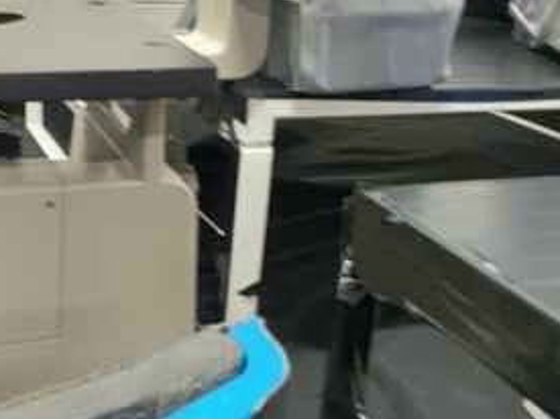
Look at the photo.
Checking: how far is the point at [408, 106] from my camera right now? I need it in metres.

About 0.445 metres from the camera.

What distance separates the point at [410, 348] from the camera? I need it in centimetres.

51.0 centimetres, roughly.

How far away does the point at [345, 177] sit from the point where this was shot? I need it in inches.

Roughly 31.6 inches.

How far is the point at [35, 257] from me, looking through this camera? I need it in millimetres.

It's about 373 millimetres away.

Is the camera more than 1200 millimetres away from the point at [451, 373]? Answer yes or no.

No.

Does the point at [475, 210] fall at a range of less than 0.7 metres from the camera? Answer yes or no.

Yes.

